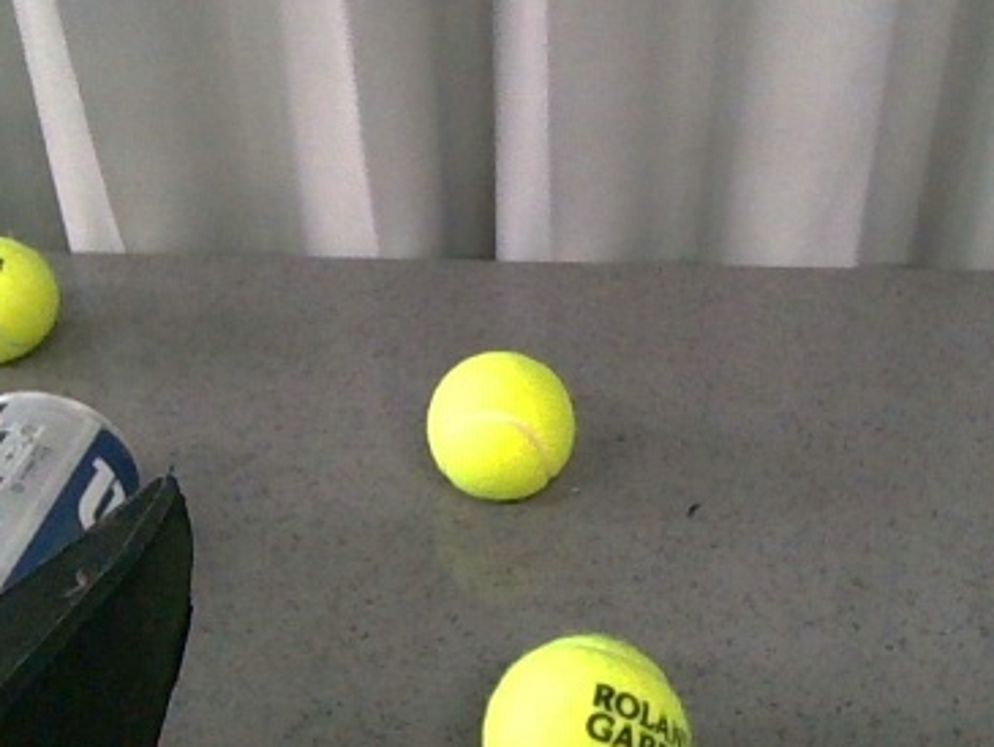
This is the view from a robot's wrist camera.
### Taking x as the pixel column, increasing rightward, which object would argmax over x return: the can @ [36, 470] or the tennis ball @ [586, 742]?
the tennis ball

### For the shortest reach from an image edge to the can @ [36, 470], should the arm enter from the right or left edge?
left

